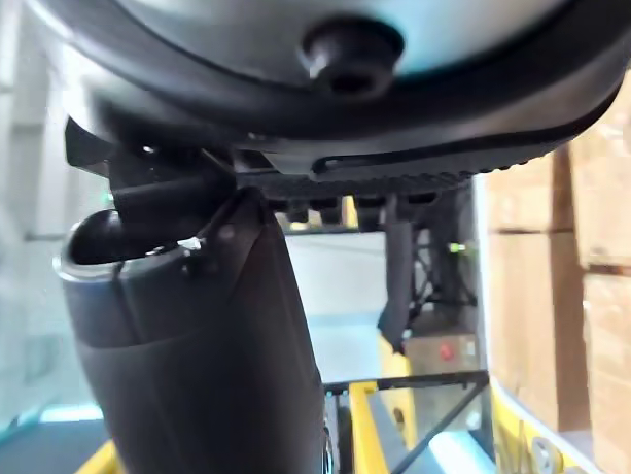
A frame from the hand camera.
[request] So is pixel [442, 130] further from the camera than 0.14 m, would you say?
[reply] Nope
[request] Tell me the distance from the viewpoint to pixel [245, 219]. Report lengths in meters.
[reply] 0.068
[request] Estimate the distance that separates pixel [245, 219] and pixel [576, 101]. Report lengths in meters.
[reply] 0.071
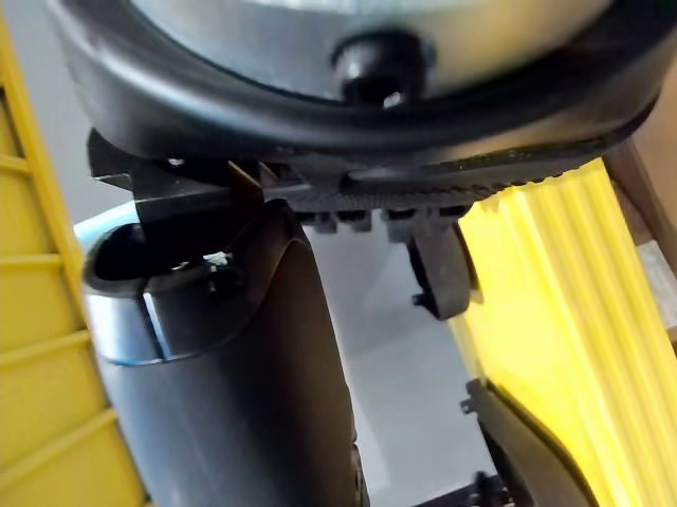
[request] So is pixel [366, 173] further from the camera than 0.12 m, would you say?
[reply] Nope
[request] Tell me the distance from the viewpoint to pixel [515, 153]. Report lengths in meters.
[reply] 0.060
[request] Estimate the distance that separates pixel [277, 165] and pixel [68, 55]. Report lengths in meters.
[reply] 0.039
